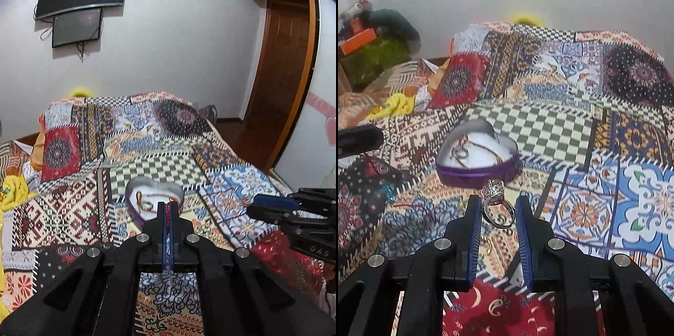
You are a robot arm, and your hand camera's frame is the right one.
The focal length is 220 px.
What distance separates the stone located at (x=492, y=190) from the tin located at (x=476, y=175)? [centimetres]
It's about 8.8 centimeters.
Ranking the stone located at (x=492, y=190) and the tin located at (x=476, y=175) by distance from the camera, which comes out farther?
I think the tin.
Tell me the width of the tin located at (x=476, y=175) in the real world. [centimetres]
Best guess: 9.8 centimeters.
